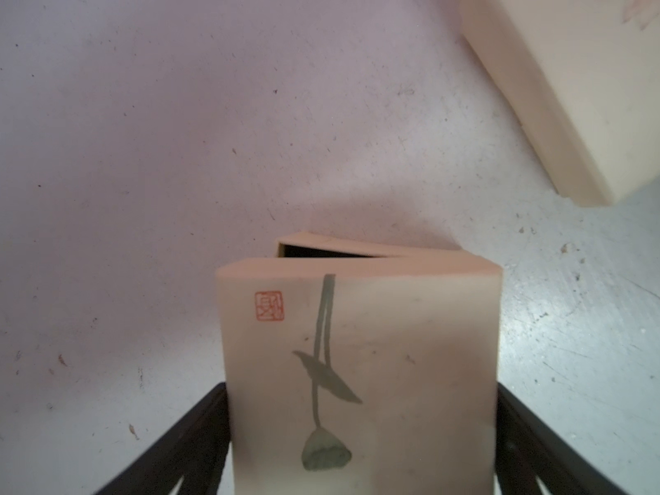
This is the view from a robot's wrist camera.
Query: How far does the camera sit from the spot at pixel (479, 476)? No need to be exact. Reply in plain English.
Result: Approximately 8 cm.
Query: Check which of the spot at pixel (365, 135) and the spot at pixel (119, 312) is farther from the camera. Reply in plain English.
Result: The spot at pixel (119, 312).
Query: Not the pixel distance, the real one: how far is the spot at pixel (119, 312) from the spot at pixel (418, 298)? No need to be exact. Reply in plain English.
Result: Estimated: 18 cm.
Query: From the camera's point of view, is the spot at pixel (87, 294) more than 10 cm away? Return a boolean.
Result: True
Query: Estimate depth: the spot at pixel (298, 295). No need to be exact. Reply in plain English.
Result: 8 cm or so.
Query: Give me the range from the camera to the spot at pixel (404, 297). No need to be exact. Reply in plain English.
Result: Roughly 8 cm.
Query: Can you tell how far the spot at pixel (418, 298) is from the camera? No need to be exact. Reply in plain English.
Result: Maybe 8 cm.
